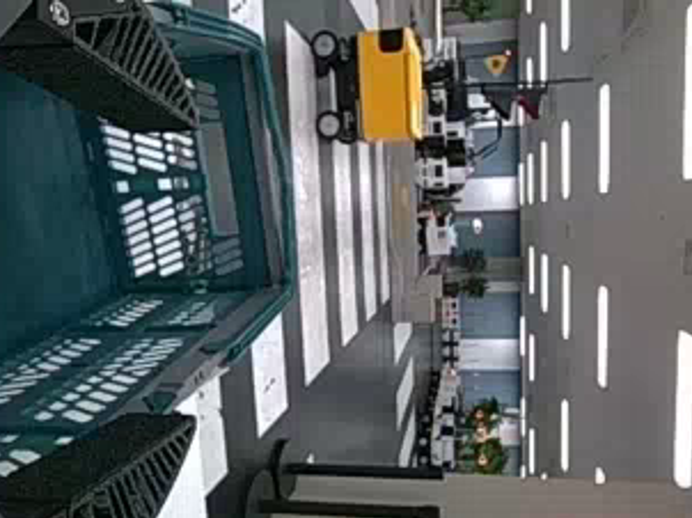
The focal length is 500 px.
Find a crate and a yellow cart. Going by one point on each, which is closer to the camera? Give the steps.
Crate: at (166, 276), depth: about 41.1 cm
Yellow cart: at (374, 60), depth: about 333.2 cm
Depths: 41.1 < 333.2
Answer: crate
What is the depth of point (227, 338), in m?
0.316
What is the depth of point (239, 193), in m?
0.378
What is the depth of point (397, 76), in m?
3.361
